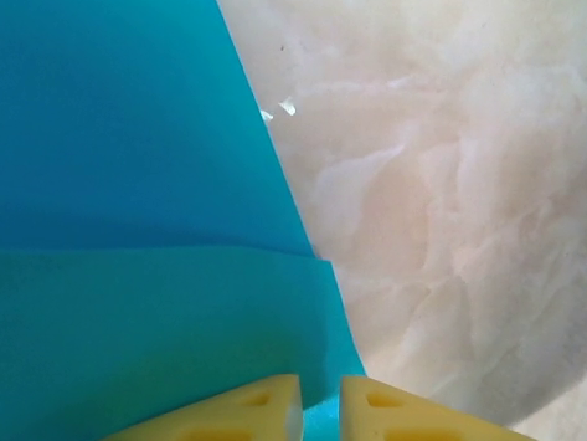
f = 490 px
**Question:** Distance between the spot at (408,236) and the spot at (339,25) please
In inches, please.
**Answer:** About 2 inches.

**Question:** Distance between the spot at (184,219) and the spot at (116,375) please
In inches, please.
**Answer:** About 1 inch.

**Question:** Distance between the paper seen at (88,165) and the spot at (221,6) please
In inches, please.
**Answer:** About 1 inch.

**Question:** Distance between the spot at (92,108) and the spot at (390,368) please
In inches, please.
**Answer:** About 3 inches.

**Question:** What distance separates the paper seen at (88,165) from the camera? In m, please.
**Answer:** About 0.06 meters.

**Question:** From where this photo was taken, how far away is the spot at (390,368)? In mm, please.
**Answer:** About 108 millimeters.

